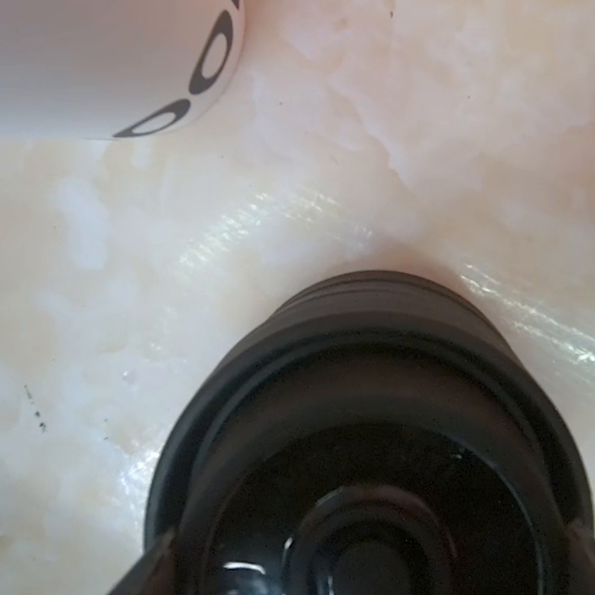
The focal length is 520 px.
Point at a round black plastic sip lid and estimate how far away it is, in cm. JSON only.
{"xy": [371, 488], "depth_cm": 8.6}
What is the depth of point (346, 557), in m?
0.09
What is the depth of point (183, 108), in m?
0.13
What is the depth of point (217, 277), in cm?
15.2
